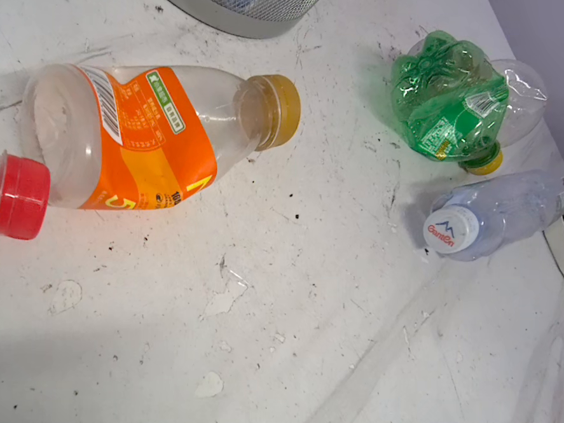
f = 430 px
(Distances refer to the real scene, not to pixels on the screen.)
line length pixel <307, 339> to pixel <57, 259> = 155 millimeters
farther target (pixel <529, 249>, pixel <57, 259>) = Pixel <529, 249>
straight-line distance pixel <529, 249> to pixel <165, 127> = 438 millimeters
depth separation pixel <165, 127> to pixel <490, 326> = 191 millimeters
pixel <151, 238> camera depth = 223 millimeters
depth at pixel <425, 152> = 453 millimeters
pixel <307, 339> depth value = 268 millimeters
